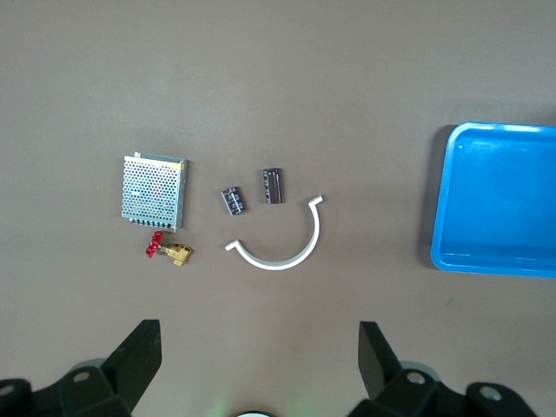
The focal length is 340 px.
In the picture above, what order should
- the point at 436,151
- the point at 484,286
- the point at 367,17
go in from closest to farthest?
1. the point at 367,17
2. the point at 436,151
3. the point at 484,286

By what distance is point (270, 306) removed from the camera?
66.2cm

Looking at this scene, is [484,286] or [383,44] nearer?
[383,44]

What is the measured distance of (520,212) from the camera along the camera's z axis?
61.4cm

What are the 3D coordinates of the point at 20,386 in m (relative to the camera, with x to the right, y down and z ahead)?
(-0.076, 0.051, 0.098)

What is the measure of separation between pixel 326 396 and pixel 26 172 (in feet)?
2.413

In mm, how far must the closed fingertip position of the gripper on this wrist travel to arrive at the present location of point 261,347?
557

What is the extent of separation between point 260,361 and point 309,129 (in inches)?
18.50

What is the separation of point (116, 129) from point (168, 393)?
544 millimetres

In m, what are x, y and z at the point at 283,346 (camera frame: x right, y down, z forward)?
(0.006, 0.270, 0.678)

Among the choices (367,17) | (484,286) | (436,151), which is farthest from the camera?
(484,286)

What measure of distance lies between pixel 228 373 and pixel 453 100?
0.678m

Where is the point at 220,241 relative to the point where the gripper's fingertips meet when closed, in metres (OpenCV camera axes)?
(-0.105, -0.008, 0.475)

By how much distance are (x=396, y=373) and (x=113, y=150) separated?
0.630 meters

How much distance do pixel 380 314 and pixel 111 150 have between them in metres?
0.597

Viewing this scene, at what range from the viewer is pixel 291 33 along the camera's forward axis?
0.568 m

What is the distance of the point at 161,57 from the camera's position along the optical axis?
58.0cm

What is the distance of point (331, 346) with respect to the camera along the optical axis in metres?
0.675

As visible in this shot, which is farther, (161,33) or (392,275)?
(392,275)

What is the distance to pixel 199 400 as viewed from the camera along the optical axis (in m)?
0.707

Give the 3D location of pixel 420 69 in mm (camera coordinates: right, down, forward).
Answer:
(240, -245, 573)

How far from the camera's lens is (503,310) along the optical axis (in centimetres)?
65.1

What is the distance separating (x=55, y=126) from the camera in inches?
23.90

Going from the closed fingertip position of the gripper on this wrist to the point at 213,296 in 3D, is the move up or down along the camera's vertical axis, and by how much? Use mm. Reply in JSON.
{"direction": "down", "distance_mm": 104}

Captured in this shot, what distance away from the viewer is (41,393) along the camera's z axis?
0.105 m

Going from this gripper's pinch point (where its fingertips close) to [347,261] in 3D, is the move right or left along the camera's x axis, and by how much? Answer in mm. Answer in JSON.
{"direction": "right", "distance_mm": 136}
